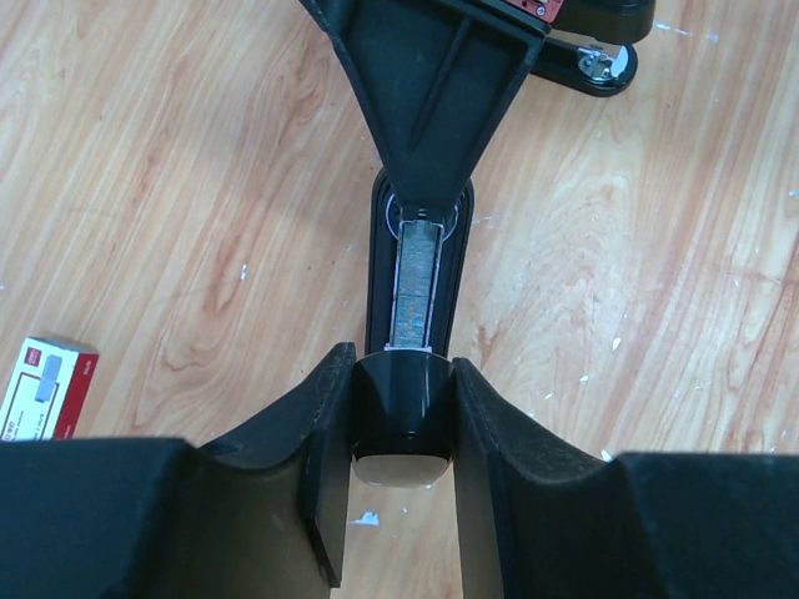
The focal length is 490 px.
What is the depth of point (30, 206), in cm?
31.6
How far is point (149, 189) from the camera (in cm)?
30.9
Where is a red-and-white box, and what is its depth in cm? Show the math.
Position in the image: (54, 371)
Edge pixels: (10, 382), (81, 406)
Span in pixels = √((81 − 10)² + (406 − 382)²) = 75 px
Physical span ≈ 4.1 cm
Distance = focal length × physical span ÷ span in pixels = 490 × 4.1 ÷ 75 = 26.8 cm
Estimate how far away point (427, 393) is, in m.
0.126
